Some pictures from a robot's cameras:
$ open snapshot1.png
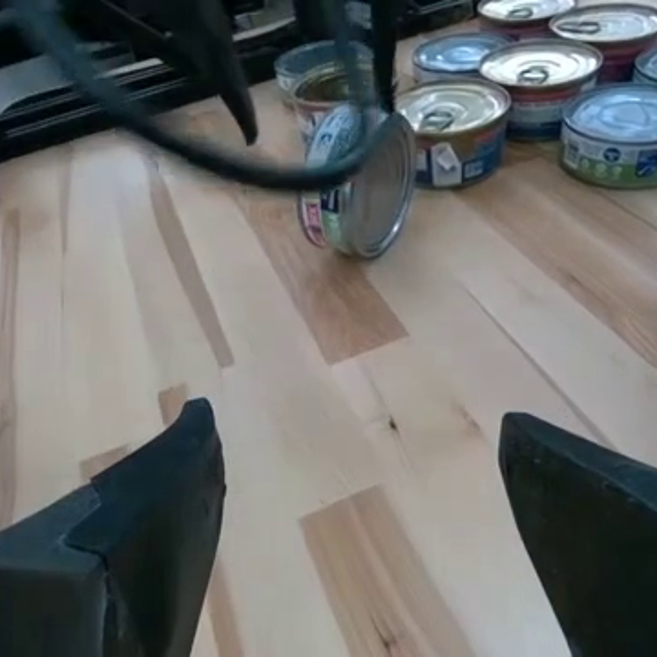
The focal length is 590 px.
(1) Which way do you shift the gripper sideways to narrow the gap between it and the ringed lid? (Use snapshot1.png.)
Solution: right
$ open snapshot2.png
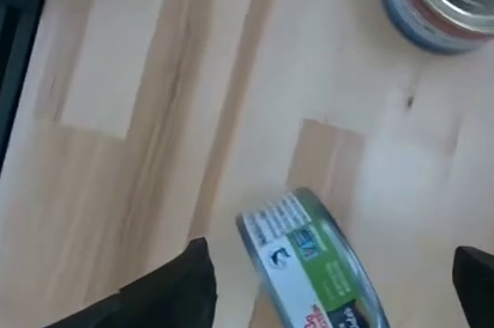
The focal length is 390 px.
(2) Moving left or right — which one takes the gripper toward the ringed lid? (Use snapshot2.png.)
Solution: right
